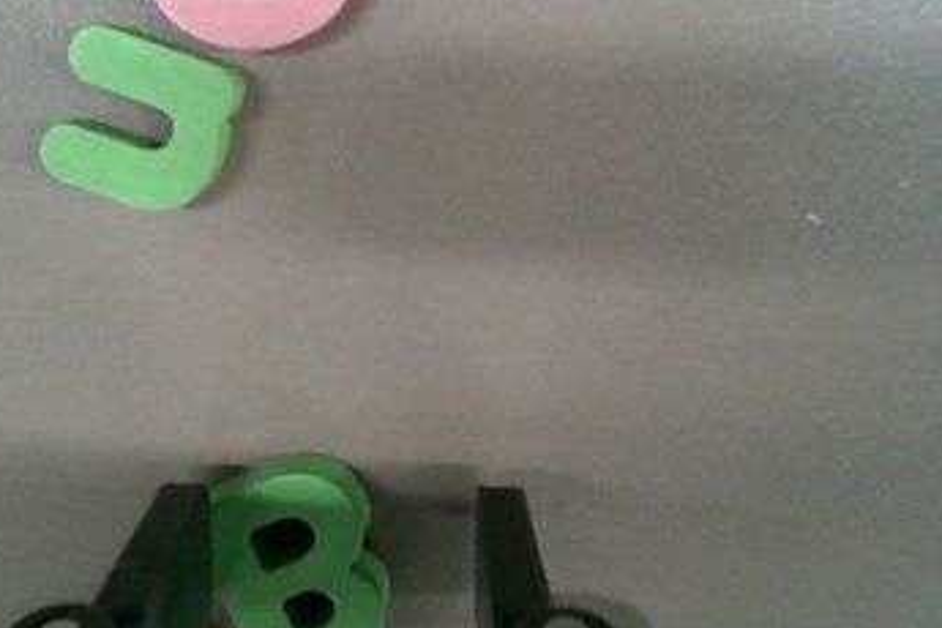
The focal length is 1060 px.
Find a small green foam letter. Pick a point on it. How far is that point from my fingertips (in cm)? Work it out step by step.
Where the fingertips would meet: pixel (338, 584), depth ≈ 16.4 cm
Small green foam letter: pixel (197, 91), depth ≈ 14.8 cm
Ahead = object depth - fingertip depth = 14.8 - 16.4 = -1.6 cm
Right of the fingertips ≈ -1.8 cm
Down from the fingertips ≈ -7.5 cm
Total distance = sqrt(ahead^2 + right^2 + down^2) = sqrt((-1.6)^2 + (-1.8)^2 + (-7.5)^2) = 7.9 cm
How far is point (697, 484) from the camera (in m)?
0.164
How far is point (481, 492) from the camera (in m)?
0.157
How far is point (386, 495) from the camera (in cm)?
16.5
